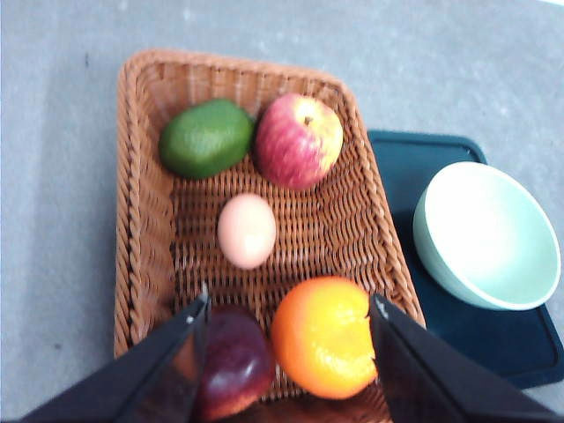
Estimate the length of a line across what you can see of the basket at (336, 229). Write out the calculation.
Actual size ≈ 22.1 cm
Opposite edges: (239, 59), (268, 327)
Size in the image = √((268 - 239)² + (327 - 59)²) = 270 px
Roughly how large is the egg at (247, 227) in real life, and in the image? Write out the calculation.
Actual size ≈ 5.9 cm
Opposite edges: (247, 193), (247, 269)
Size in the image = 269 - 193 = 76 px
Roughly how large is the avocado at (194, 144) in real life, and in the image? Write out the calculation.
Actual size ≈ 7.6 cm
Opposite edges: (162, 161), (249, 117)
Size in the image = √((249 - 162)² + (161 - 117)²) = 97 px
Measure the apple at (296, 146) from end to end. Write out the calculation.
Actual size ≈ 7.7 cm
Opposite edges: (283, 186), (313, 97)
Size in the image = √((313 - 283)² + (186 - 97)²) = 94 px
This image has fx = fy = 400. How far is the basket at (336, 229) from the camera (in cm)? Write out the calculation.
Distance = focal length · actual size / size in the image = 400 · 22.1 / 270 = 32.7 cm
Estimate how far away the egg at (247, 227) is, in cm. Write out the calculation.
Distance = focal length · actual size / size in the image = 400 · 5.9 / 76 = 31.1 cm
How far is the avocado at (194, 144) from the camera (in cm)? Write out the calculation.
Distance = focal length · actual size / size in the image = 400 · 7.6 / 97 = 31.3 cm
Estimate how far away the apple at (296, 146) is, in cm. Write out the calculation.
Distance = focal length · actual size / size in the image = 400 · 7.7 / 94 = 32.8 cm
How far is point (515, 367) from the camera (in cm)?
36.6
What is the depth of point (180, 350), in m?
0.10
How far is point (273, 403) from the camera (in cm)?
27.7
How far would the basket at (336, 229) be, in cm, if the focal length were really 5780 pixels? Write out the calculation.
Distance = focal length · actual size / size in the image = 5780 · 22.1 / 270 = 473.1 cm
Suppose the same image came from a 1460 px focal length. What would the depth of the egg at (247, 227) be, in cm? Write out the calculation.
Distance = focal length · actual size / size in the image = 1460 · 5.9 / 76 = 113.3 cm
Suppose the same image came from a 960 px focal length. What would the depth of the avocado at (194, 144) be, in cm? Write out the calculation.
Distance = focal length · actual size / size in the image = 960 · 7.6 / 97 = 75.2 cm
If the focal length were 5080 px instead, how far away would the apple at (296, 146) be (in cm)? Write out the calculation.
Distance = focal length · actual size / size in the image = 5080 · 7.7 / 94 = 416.1 cm
